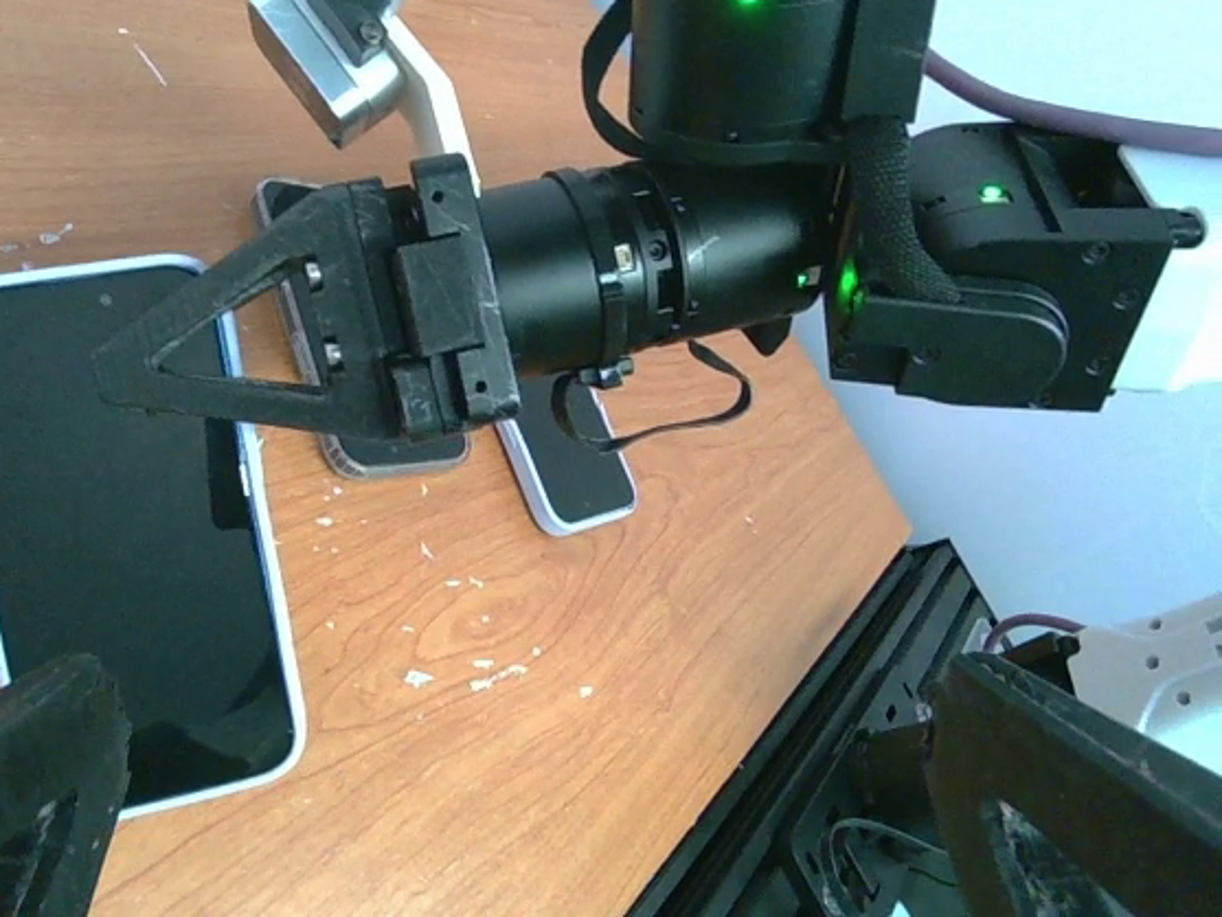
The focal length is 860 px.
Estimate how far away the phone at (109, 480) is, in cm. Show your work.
Real size ≈ 14.9 cm
Opposite edges: (63, 268), (181, 804)
Size in the image = √((181 − 63)² + (804 − 268)²) = 549 px
Distance = focal length × real size ÷ size in the image = 860 × 14.9 ÷ 549 = 23.3 cm
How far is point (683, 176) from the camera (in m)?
0.23
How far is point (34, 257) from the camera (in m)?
0.31
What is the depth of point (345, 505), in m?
0.35
